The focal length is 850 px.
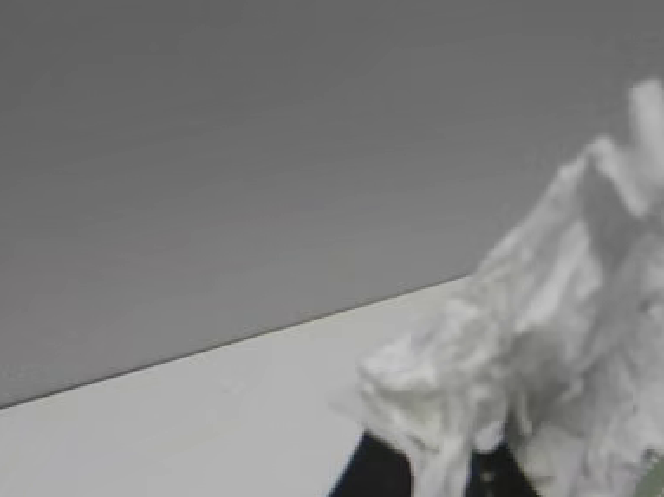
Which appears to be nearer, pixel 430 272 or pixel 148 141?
pixel 148 141

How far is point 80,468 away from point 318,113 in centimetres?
17.2

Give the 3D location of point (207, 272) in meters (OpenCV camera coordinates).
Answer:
(-0.051, 0.010, 0.360)

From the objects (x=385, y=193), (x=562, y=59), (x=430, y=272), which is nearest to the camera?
(x=562, y=59)

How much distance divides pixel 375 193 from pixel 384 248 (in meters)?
0.04

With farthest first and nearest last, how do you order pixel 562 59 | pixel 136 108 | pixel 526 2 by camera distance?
1. pixel 562 59
2. pixel 526 2
3. pixel 136 108

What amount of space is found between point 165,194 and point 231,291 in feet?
0.26

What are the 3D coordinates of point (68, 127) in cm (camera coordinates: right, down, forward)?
(-7.9, -3.7, 26.9)

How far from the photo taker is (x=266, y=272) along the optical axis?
1.230ft

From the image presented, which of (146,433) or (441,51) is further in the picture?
(146,433)

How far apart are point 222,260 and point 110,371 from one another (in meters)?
0.07

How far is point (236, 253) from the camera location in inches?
14.09

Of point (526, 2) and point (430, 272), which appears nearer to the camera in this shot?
point (526, 2)

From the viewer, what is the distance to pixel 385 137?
33.3 centimetres

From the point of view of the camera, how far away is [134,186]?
0.30m

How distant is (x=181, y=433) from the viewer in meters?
0.36

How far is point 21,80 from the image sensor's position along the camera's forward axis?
0.25 meters

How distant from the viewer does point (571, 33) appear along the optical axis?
0.33 m

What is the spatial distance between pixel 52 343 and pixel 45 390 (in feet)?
0.09

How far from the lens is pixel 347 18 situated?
0.28m

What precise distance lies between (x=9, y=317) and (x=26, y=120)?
0.337ft

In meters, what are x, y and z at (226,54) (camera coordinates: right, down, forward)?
(-0.032, -0.060, 0.268)

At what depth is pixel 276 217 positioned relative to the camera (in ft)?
1.14
